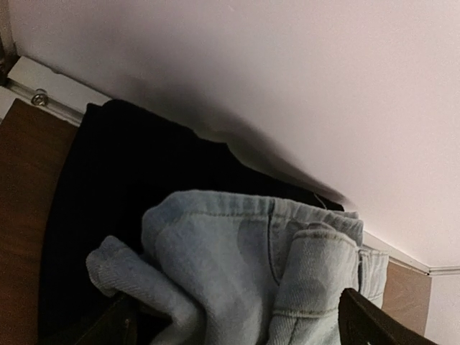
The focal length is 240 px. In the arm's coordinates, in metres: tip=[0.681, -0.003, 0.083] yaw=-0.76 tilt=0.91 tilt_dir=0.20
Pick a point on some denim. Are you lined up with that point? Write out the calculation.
Denim: pixel (241, 269)
Spot straight below the gripper: (238, 305)
Error right in the image ~ 0.005 m
Error up in the image ~ 0.015 m
Image right, in the arm's axes = (cos(yaw), sin(yaw)) = (cos(-0.76), sin(-0.76)) = (0.725, -0.689)
Image up, in the arm's axes = (-sin(yaw), cos(yaw)) = (0.689, 0.725)
Move = error right * image right + error up * image up = 0.005 * (0.725, -0.689) + 0.015 * (0.689, 0.725) = (0.014, 0.007) m
Target = tip + move = (0.681, -0.003) + (0.014, 0.007) = (0.695, 0.004) m
Distance to move = sqrt(0.014**2 + 0.007**2) = 0.016 m
Lined up (within 0.02 m)? 0.016 < 0.02, so yes
